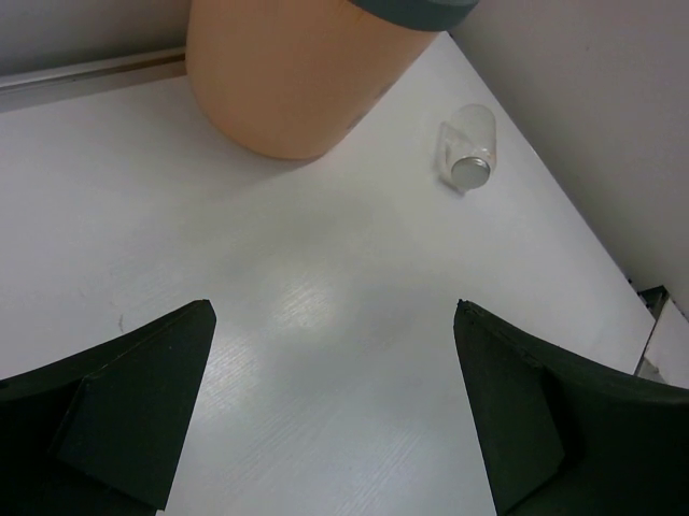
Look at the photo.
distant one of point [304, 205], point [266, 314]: Point [304, 205].
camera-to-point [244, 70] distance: 37.6 cm.
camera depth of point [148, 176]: 40.9 cm.
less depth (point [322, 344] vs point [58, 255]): Point [58, 255].
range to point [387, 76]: 38.5 cm.
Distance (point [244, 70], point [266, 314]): 22.8 cm.
